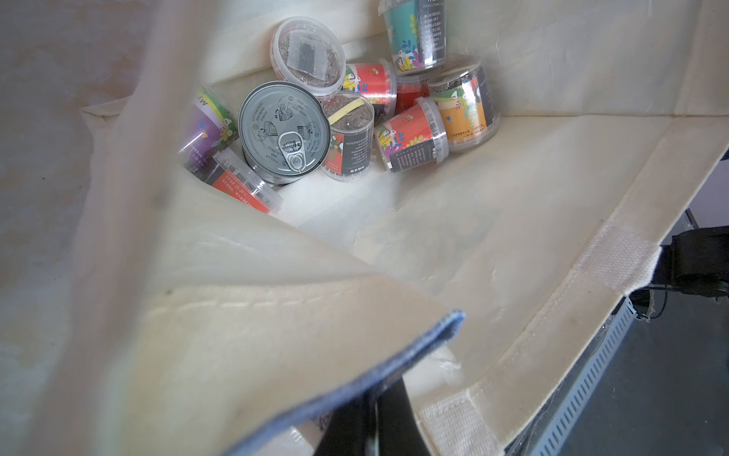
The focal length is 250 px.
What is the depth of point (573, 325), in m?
0.154
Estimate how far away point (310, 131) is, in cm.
21.9
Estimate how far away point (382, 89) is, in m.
0.273
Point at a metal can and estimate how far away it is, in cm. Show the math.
Pixel: (284, 129)
Endpoints: (243, 148), (323, 112)
Span in the image = √((323 - 243)² + (148 - 112)²) = 88 px
Actual span ≈ 7.3 cm
Distance = focal length × actual span / span in the image = 250 × 7.3 / 88 = 20.7 cm
